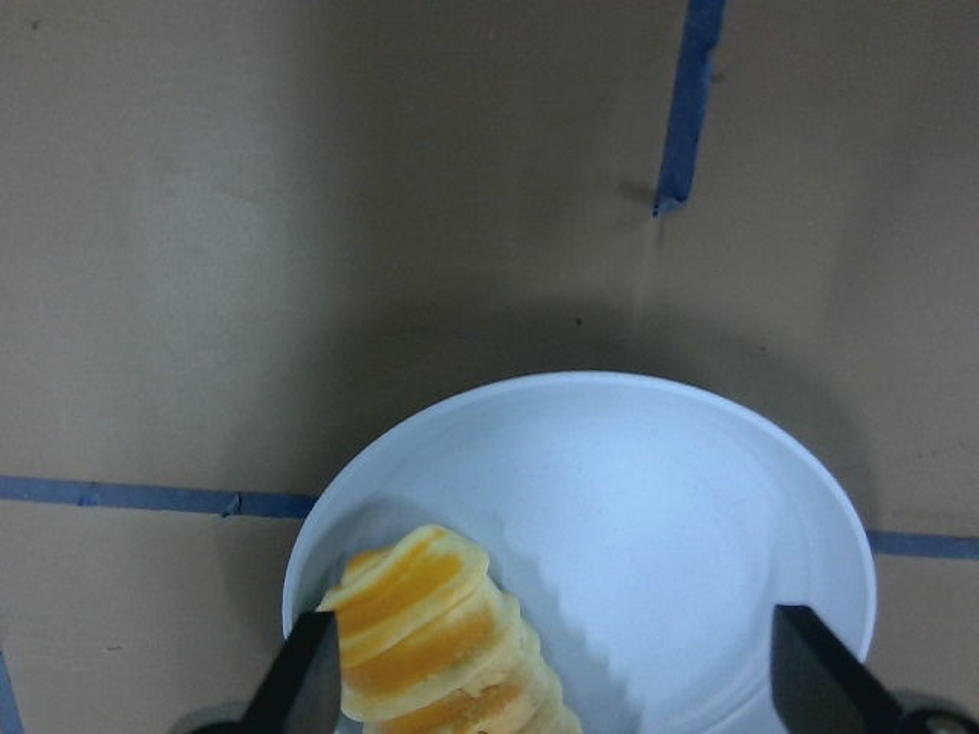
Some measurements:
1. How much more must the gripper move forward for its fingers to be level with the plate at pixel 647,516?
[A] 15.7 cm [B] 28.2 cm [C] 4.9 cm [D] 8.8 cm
D
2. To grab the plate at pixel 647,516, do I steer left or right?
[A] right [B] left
A
